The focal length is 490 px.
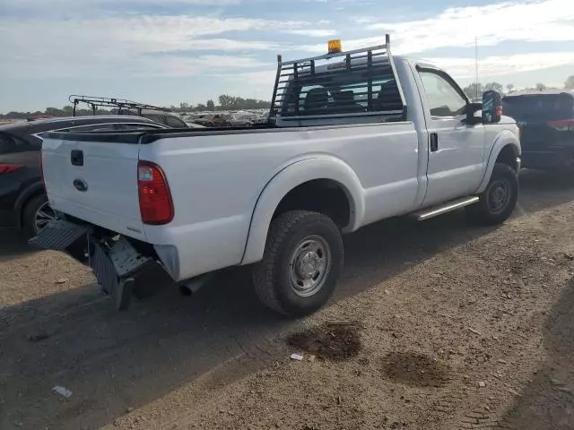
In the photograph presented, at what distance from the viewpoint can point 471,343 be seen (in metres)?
3.47

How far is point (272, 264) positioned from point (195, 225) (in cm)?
77

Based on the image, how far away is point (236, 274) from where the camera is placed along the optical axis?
4680 millimetres

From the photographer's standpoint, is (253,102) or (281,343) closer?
(281,343)

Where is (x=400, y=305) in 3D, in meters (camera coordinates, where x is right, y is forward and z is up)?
(0.96, 4.14, -0.76)

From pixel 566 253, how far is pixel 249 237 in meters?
3.68

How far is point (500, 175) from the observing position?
6223 millimetres

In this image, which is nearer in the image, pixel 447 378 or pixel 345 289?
pixel 447 378

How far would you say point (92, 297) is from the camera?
4.53 meters

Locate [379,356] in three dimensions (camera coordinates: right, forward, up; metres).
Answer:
(0.63, 3.35, -0.97)

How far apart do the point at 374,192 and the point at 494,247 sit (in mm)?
2014

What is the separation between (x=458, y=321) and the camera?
12.5 feet

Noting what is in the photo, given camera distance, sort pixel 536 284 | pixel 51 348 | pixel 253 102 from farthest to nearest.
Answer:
pixel 253 102, pixel 536 284, pixel 51 348

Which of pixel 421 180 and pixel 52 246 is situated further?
pixel 421 180

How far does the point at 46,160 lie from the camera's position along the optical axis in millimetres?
4027

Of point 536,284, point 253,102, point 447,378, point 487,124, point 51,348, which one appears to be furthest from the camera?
point 253,102

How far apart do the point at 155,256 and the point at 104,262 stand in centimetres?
51

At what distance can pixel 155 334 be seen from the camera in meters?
3.80

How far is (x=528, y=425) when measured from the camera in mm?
2619

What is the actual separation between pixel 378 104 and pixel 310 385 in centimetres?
309

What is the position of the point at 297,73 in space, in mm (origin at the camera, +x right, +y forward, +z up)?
(122, 5797, 1675)

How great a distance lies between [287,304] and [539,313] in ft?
6.56

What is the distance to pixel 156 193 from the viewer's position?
114 inches
